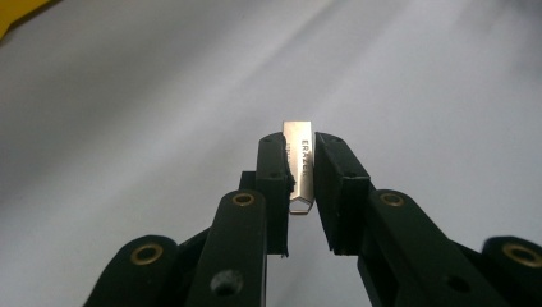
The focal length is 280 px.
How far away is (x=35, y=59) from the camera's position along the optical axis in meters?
0.145

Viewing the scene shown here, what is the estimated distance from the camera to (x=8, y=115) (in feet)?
0.441

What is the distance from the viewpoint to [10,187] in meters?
0.125

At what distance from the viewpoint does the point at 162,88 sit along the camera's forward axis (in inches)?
6.07

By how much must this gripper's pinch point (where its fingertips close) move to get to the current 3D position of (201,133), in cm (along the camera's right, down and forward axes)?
(-4.8, -1.3, 3.9)

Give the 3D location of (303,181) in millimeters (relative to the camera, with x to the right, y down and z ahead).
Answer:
(13, 11, 110)

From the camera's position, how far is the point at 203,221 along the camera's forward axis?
13.6cm

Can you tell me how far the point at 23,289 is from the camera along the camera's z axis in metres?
0.115

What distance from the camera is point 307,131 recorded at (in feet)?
0.436

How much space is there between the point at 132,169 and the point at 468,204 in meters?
0.195

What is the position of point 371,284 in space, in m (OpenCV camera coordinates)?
(0.026, 0.034, 0.072)

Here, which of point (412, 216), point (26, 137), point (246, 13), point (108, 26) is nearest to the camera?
point (412, 216)

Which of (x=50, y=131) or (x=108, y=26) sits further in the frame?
(x=108, y=26)

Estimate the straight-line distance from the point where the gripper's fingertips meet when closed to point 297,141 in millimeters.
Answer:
17

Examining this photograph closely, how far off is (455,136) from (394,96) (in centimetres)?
4.9

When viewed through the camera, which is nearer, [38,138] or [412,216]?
[412,216]

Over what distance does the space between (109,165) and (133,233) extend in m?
0.036

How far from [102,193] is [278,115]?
9.9 centimetres

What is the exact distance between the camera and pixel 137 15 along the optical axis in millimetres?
167

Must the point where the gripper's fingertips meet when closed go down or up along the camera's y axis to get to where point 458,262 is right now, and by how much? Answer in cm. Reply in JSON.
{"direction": "down", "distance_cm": 1.9}

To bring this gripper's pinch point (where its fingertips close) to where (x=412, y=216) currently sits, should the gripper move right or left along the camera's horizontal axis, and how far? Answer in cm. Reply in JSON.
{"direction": "right", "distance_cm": 2.4}

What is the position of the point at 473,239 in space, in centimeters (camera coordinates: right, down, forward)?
(12.0, 5.1, 16.3)

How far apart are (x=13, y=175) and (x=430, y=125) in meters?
0.234

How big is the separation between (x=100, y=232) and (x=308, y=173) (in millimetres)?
99

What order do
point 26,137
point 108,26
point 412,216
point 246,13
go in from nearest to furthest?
1. point 412,216
2. point 26,137
3. point 108,26
4. point 246,13

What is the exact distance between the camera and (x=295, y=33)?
0.187 meters

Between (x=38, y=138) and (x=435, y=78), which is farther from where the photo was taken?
(x=435, y=78)
